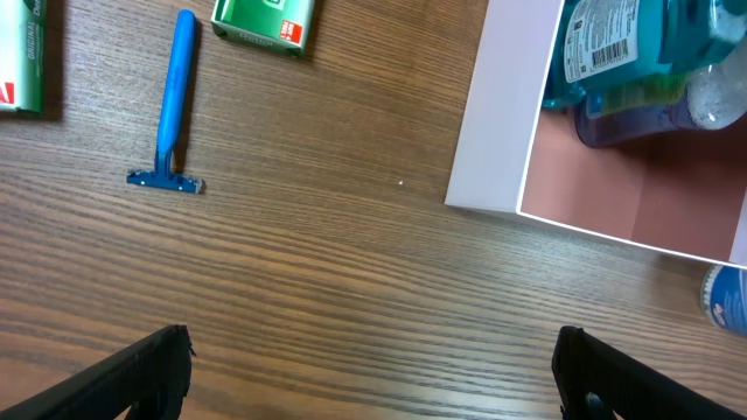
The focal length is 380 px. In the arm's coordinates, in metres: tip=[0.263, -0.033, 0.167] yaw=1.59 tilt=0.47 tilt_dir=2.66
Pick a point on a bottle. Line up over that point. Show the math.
Bottle: at (628, 40)
Where the gripper would land: (312, 245)
Error right in the image ~ 0.176 m
Error up in the image ~ 0.130 m
Image right, in the arm's axes = (cos(yaw), sin(yaw)) = (cos(1.59), sin(1.59)) = (-0.019, 1.000)
Image up, in the arm's axes = (-sin(yaw), cos(yaw)) = (-1.000, -0.019)
Move = error right * image right + error up * image up = 0.176 * (-0.019, 1.000) + 0.130 * (-1.000, -0.019) = (-0.133, 0.174) m
Target = tip + move = (0.263, -0.033) + (-0.133, 0.174) = (0.130, 0.141) m
Length of the move = sqrt((-0.133)**2 + 0.174**2) = 0.219 m
Lined up before moving (within 0.02 m)? 0.219 >= 0.02, so no
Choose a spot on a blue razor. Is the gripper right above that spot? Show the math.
Blue razor: at (159, 179)
Where the gripper would land: (312, 245)
Error right in the image ~ -0.097 m
Error up in the image ~ 0.046 m
Image right, in the arm's axes = (cos(yaw), sin(yaw)) = (cos(1.59), sin(1.59)) = (-0.019, 1.000)
Image up, in the arm's axes = (-sin(yaw), cos(yaw)) = (-1.000, -0.019)
Move = error right * image right + error up * image up = -0.097 * (-0.019, 1.000) + 0.046 * (-1.000, -0.019) = (-0.044, -0.098) m
Target = tip + move = (0.263, -0.033) + (-0.044, -0.098) = (0.219, -0.131) m
Length of the move = sqrt((-0.044)**2 + (-0.098)**2) = 0.107 m
Lined up (within 0.02 m)? 0.107 >= 0.02, so no
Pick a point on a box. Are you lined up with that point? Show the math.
Box: at (269, 23)
Where the gripper would land: (312, 245)
Error right in the image ~ -0.029 m
Error up in the image ~ 0.142 m
Image right, in the arm's axes = (cos(yaw), sin(yaw)) = (cos(1.59), sin(1.59)) = (-0.019, 1.000)
Image up, in the arm's axes = (-sin(yaw), cos(yaw)) = (-1.000, -0.019)
Move = error right * image right + error up * image up = -0.029 * (-0.019, 1.000) + 0.142 * (-1.000, -0.019) = (-0.141, -0.032) m
Target = tip + move = (0.263, -0.033) + (-0.141, -0.032) = (0.122, -0.065) m
Length of the move = sqrt((-0.141)**2 + (-0.032)**2) = 0.145 m
Lined up (within 0.02 m)? 0.145 >= 0.02, so no
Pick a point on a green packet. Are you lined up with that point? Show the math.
Green packet: at (21, 27)
Where the gripper would land: (312, 245)
Error right in the image ~ -0.161 m
Error up in the image ~ 0.126 m
Image right, in the arm's axes = (cos(yaw), sin(yaw)) = (cos(1.59), sin(1.59)) = (-0.019, 1.000)
Image up, in the arm's axes = (-sin(yaw), cos(yaw)) = (-1.000, -0.019)
Move = error right * image right + error up * image up = -0.161 * (-0.019, 1.000) + 0.126 * (-1.000, -0.019) = (-0.123, -0.163) m
Target = tip + move = (0.263, -0.033) + (-0.123, -0.163) = (0.140, -0.196) m
Length of the move = sqrt((-0.123)**2 + (-0.163)**2) = 0.204 m
Lined up (within 0.02 m)? 0.204 >= 0.02, so no
